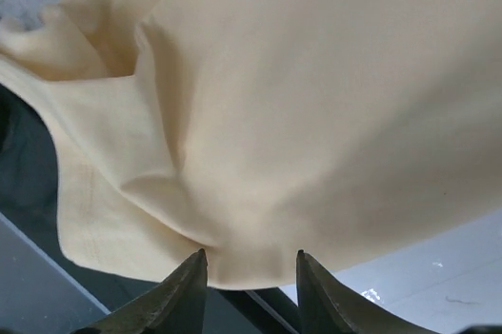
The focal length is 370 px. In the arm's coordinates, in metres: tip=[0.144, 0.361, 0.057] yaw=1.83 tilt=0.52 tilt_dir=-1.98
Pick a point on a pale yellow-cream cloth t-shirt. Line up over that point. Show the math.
Pale yellow-cream cloth t-shirt: pixel (251, 122)
Going straight down, the gripper lands at: (281, 217)
Error right in the picture ≈ -0.015 m
Error up in the picture ≈ 0.044 m
Picture right, in the arm's axes = (cos(yaw), sin(yaw)) = (cos(1.83), sin(1.83)) = (-0.256, 0.967)
Picture up, in the arm's axes = (-sin(yaw), cos(yaw)) = (-0.967, -0.256)
Move = error right × picture right + error up × picture up = -0.015 × (-0.256, 0.967) + 0.044 × (-0.967, -0.256) = (-0.039, -0.026) m
Target = tip + move = (0.144, 0.361) + (-0.039, -0.026) = (0.105, 0.335) m
Distance to move = √((-0.039)² + (-0.026)²) = 0.047 m
Lined up already (within 0.02 m)? 0.047 ≥ 0.02, so no
